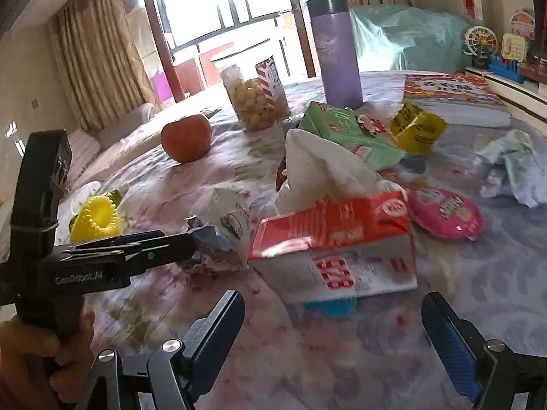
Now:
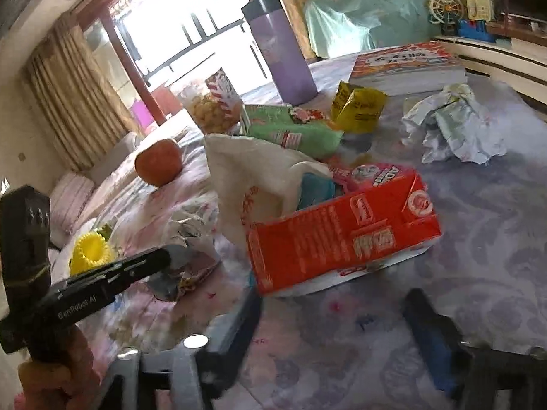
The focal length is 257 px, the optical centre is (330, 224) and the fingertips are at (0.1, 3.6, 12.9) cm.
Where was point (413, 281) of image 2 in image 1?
[469, 302]
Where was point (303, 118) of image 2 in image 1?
[370, 128]
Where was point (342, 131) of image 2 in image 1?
[405, 151]
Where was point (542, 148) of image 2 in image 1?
out of view
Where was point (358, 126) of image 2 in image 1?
[417, 148]
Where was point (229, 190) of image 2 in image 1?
[308, 190]
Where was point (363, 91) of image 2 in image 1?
[427, 115]
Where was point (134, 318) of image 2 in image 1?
[145, 300]
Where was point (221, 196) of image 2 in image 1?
[293, 193]
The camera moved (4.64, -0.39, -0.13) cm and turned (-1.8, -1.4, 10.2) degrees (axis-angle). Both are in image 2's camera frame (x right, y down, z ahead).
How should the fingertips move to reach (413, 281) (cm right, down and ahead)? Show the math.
Same point in image 1: (469, 302)
Lens distortion: too large to triangulate
Estimated depth ~ 12.7 cm
Right of the camera ~ 4.3 cm
Down from the camera ~ 3.0 cm
Offset = (right, down, depth) - fingertips = (4.3, 3.0, 12.7) - (0.1, 3.6, 12.9) = (4.2, -0.6, -0.2) cm
Would the fingertips close on that exact spot? maybe
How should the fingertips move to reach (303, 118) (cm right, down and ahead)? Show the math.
Same point in image 1: (370, 128)
Lens distortion: small
Without the rotation = (370, 128) rotated by (1.8, 1.4, -10.2) degrees = (358, 112)
Shift in x = 358 - 303 = 55 px
Pixels from centre = 358 - 330 = 28 px
Depth = (focal length * move right - pixels from centre * move ahead) / shift = (257 * 4.64 - 28 * (-0.13)) / 55 = (1192.48 - (-3.64)) / 55 = 1196.12 / 55 = 21.7 cm
Right of the camera ~ -2.5 cm
Down from the camera ~ -9.6 cm
Offset = (right, down, depth) - fingertips = (-2.5, -9.6, 21.7) - (0.1, 3.6, 12.9) = (-2.6, -13.2, 8.8) cm
Would the fingertips close on that exact spot? no
